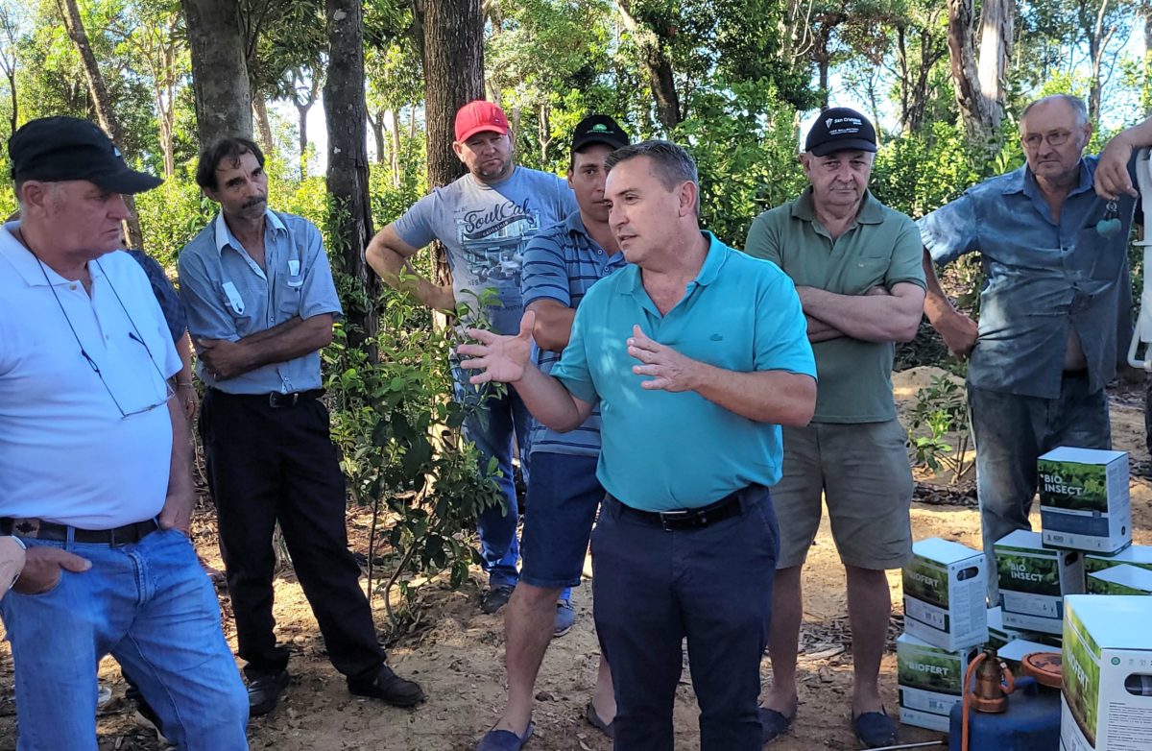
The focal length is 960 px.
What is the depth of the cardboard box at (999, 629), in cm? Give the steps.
Endpoints: (997, 605), (997, 649)
Real span ≈ 16.8 cm
Span in pixels = 649 − 605 = 44 px
Depth = focal length × real span ÷ span in pixels = 960 × 16.8 ÷ 44 = 366.5 cm
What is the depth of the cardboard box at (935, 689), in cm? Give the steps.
Endpoints: (932, 646), (912, 726)
Real span ≈ 30.6 cm
Span in pixels = √((932 − 912)² + (726 − 646)²) = 82 px
Depth = focal length × real span ÷ span in pixels = 960 × 30.6 ÷ 82 = 358.2 cm
